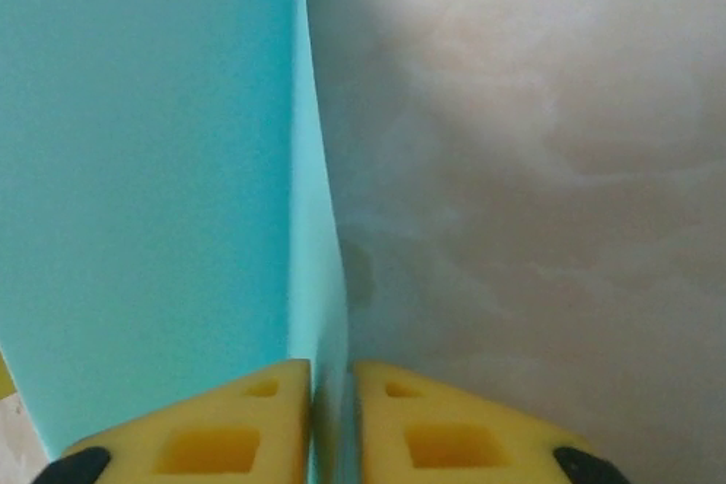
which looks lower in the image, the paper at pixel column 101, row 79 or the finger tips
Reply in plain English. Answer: The finger tips are lower in the image.
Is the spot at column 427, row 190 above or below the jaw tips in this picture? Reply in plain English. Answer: In the picture, the spot at column 427, row 190 is above the jaw tips.
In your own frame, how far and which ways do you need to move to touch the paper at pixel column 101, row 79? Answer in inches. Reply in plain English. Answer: Go 1.7 inches left, 1.6 inches up and 1.5 inches forward.
